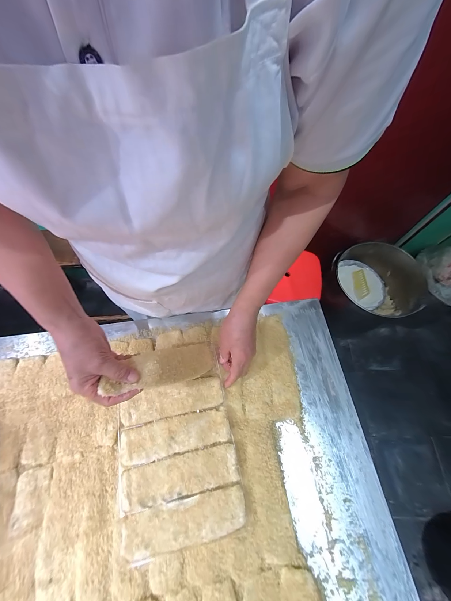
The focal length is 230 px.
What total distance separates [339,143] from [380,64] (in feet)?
0.192

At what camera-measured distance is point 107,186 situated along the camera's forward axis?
166mm

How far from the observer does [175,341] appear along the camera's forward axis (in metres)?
0.490

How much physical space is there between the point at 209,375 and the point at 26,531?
0.378m

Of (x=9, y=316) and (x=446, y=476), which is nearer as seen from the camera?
(x=446, y=476)

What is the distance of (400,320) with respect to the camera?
144.3 centimetres

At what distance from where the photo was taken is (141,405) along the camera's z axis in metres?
0.428

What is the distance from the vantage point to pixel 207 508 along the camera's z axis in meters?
0.363

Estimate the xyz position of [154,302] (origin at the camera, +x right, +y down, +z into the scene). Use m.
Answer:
(-0.122, 0.003, 0.390)

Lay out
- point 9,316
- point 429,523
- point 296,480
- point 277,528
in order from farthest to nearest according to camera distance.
point 9,316
point 429,523
point 296,480
point 277,528

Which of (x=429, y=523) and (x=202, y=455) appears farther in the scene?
(x=429, y=523)

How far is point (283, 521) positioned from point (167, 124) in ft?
1.754

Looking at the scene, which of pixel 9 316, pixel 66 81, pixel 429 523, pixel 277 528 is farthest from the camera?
pixel 9 316

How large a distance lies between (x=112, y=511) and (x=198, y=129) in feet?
1.772

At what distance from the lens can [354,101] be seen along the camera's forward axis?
19.0cm

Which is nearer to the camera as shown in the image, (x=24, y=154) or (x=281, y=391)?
(x=24, y=154)

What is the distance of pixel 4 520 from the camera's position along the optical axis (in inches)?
14.63

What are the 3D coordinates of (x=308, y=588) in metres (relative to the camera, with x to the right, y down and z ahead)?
(0.123, 0.428, 0.336)

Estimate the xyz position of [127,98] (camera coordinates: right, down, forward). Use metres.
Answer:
(-0.054, -0.112, 0.125)

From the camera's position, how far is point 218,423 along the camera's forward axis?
0.413 metres

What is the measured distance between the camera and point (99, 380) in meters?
0.320

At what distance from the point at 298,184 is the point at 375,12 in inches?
6.91

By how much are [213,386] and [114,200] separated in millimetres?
366
